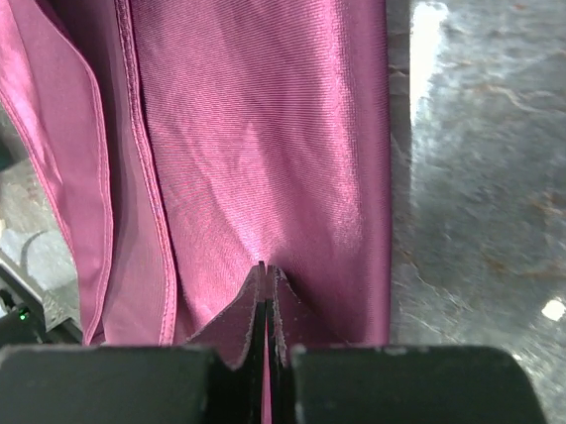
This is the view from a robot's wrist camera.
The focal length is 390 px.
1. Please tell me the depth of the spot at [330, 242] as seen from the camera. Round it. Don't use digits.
twelve centimetres
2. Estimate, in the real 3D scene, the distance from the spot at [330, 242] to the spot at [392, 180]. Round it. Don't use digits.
three centimetres
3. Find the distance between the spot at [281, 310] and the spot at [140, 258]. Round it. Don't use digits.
fifteen centimetres
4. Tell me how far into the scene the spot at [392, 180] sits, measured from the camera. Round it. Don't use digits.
eleven centimetres
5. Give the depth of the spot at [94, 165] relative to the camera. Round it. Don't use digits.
twenty-one centimetres
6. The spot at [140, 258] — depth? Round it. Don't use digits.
twenty-two centimetres
